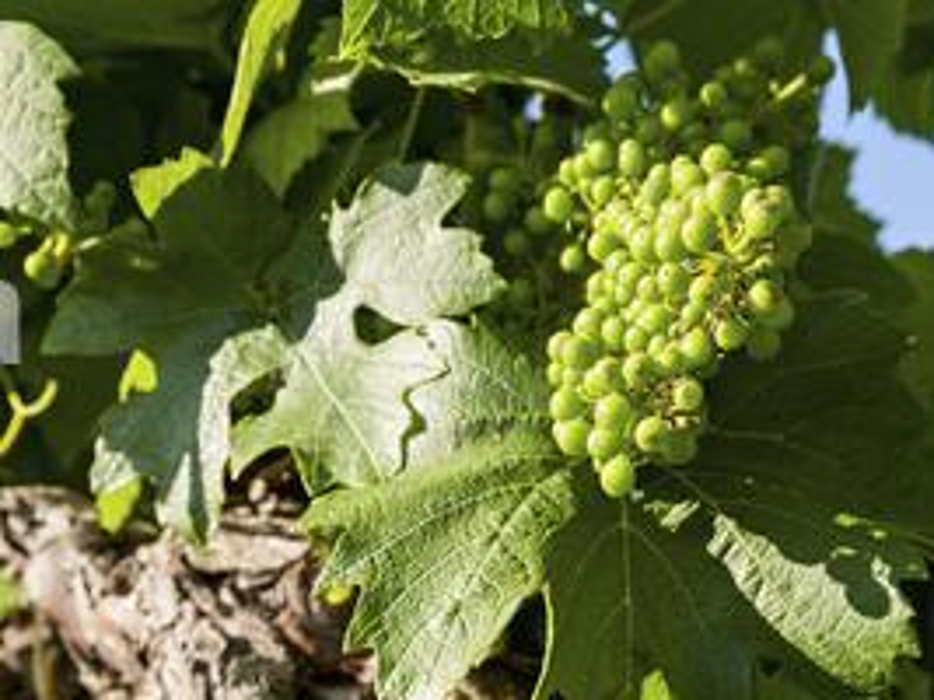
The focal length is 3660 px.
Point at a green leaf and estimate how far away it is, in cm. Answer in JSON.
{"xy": [267, 327], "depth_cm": 103.7}
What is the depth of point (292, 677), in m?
1.151
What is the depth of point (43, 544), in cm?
126.5
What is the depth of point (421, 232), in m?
0.999
